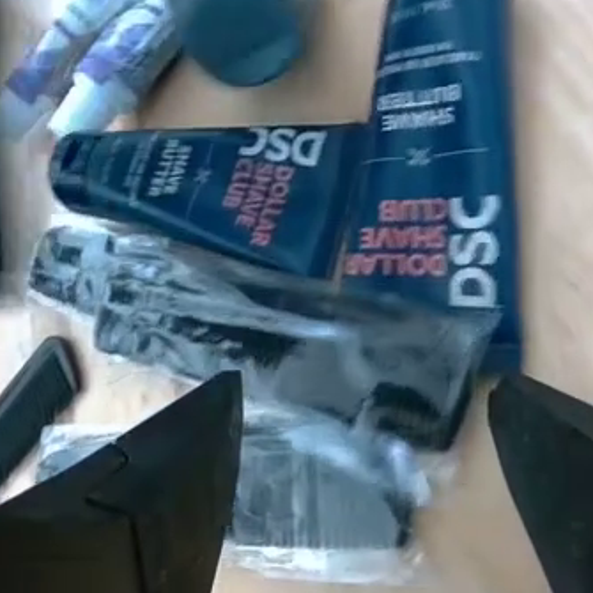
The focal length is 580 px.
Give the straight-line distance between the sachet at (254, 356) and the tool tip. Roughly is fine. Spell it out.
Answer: Forty-two millimetres.
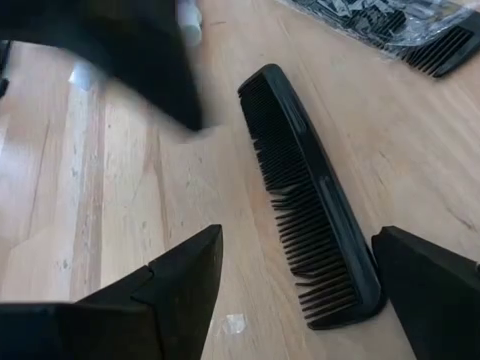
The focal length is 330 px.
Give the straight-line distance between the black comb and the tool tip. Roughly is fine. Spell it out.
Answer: Twenty-two millimetres.
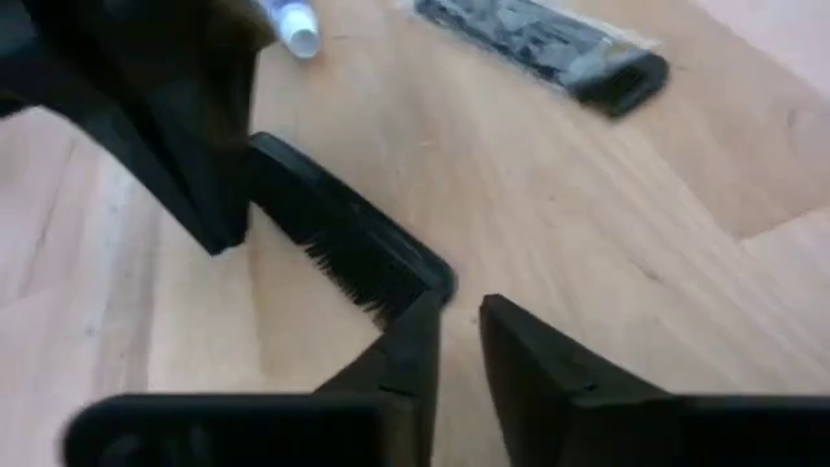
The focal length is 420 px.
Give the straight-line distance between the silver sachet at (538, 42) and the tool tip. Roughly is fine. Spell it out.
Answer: One hundred twenty-two millimetres.
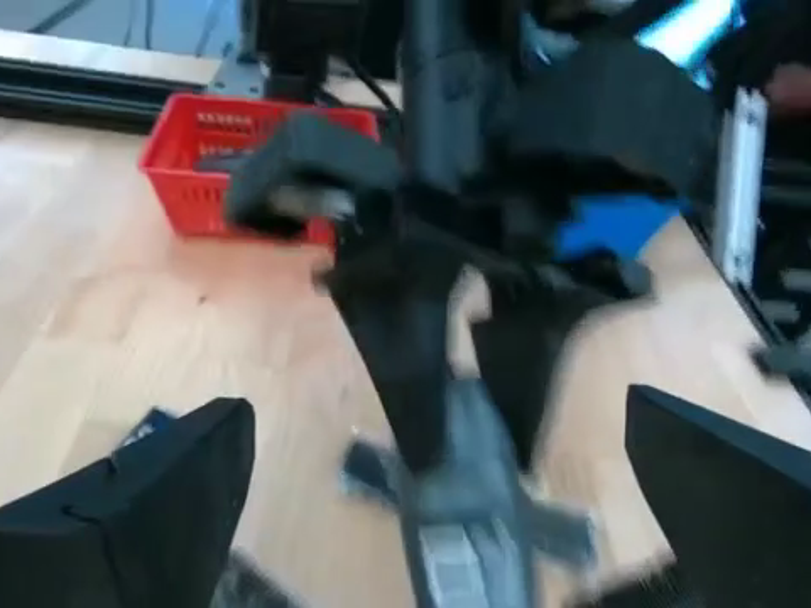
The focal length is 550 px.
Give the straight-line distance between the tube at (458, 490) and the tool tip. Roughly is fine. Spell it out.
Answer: Seventy-four millimetres.
